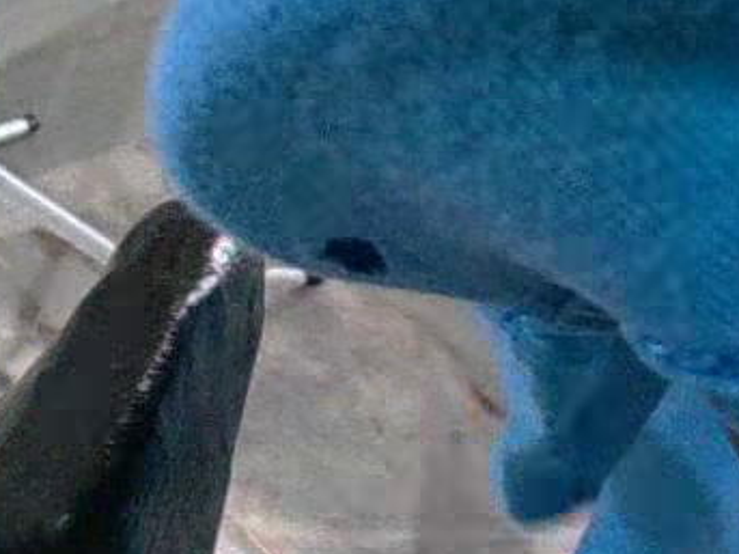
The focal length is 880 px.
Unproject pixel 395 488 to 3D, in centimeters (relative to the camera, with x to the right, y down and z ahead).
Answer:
(2.8, 21.6, 92.2)

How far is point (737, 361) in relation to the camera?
63 millimetres

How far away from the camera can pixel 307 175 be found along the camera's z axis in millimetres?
66

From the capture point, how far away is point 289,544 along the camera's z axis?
896 millimetres

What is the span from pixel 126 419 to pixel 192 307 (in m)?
0.01

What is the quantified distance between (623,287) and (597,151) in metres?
0.01

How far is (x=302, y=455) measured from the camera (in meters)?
0.94

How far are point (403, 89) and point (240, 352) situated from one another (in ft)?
0.11

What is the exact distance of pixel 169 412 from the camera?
66 mm

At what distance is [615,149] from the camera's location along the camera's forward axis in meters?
0.06

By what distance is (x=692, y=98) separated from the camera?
0.06 meters

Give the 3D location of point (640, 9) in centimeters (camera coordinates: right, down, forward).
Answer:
(1.8, -1.7, 5.5)

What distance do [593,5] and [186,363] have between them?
0.04 m

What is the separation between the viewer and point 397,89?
0.195 ft

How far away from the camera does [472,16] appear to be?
0.184ft

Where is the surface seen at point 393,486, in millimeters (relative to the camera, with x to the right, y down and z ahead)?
(26, 214, 923)

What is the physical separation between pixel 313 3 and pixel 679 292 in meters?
0.03
